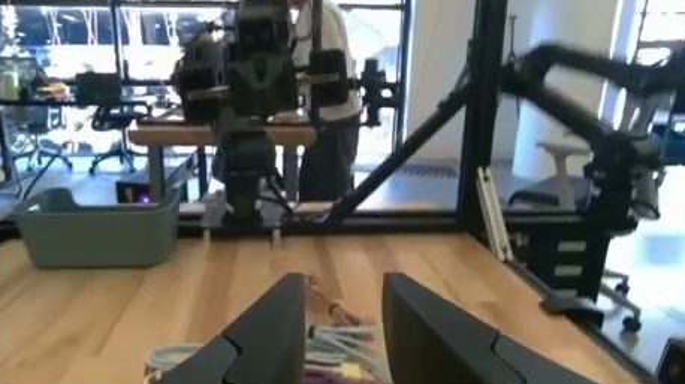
Query: The teal bin @ (x=105, y=227) is how far from the camera, in inches? Leave out the unit.
Result: 23.9
Query: From where this photo was taken, how far away is point (x=468, y=138), in inches? Leave out the unit.
Result: 30.6
Query: In three-dimensional space, how far apart are point (x=214, y=232) and the teal bin @ (x=105, y=227), in inches? Leave out the unit.
Result: 7.1
Query: Point (x=96, y=144): how much farther than point (x=129, y=241), in inches? Leave out the unit.
Result: 142.4
Query: How far away does point (x=678, y=299) sit from the point where this was shot, in inches? Leave out the unit.
Result: 100.2
